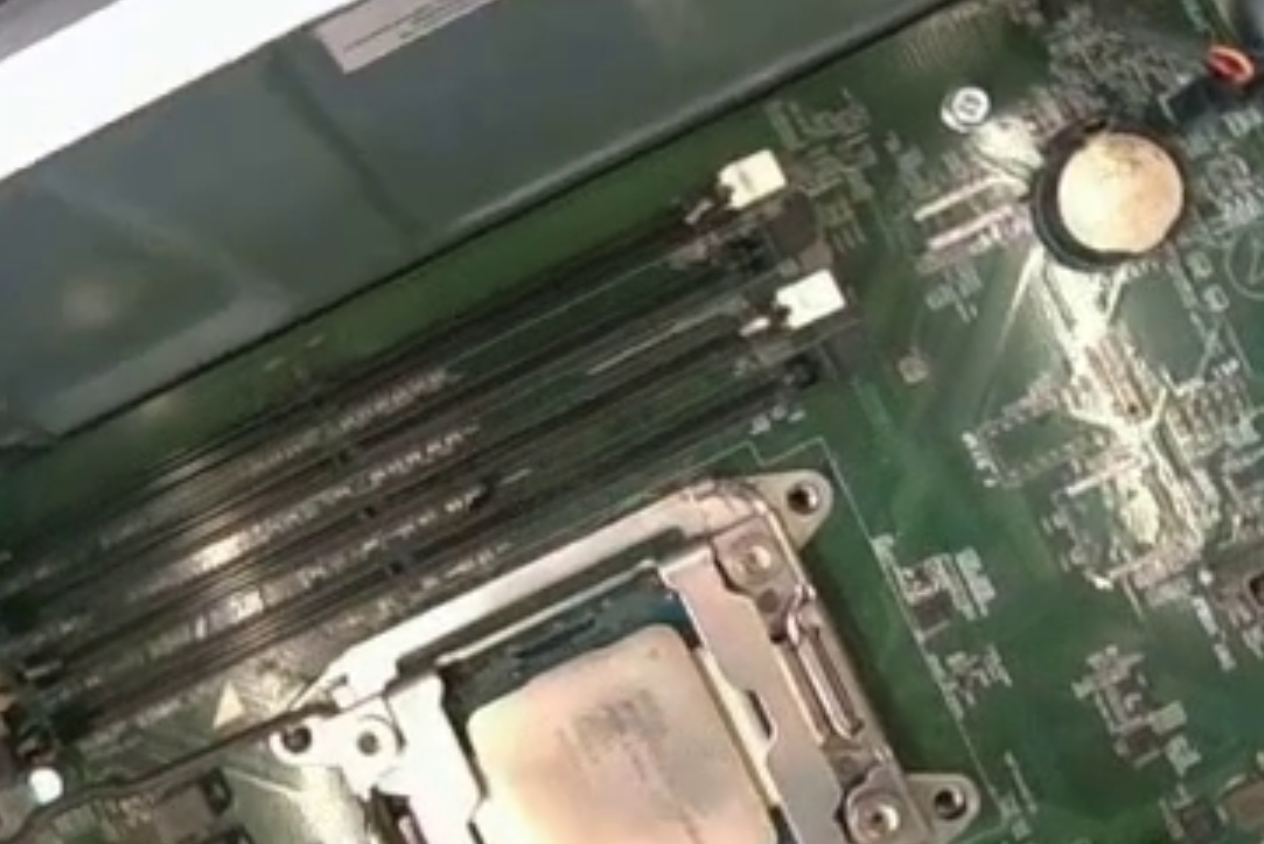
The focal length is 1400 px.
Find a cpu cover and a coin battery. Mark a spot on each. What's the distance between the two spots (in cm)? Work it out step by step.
Cpu cover: pixel (810, 660), depth ≈ 22.4 cm
Coin battery: pixel (1118, 187), depth ≈ 22.2 cm
Gap in the image plane ≈ 9.0 cm
Depth gap = 22.4 − 22.2 = 0.2 cm
Distance = √(gap in the image plane² + depth gap²) = √(9.0² + 0.2²) = 9.0 cm
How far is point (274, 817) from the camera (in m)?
0.23
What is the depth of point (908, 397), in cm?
22.9
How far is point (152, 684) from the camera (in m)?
0.23
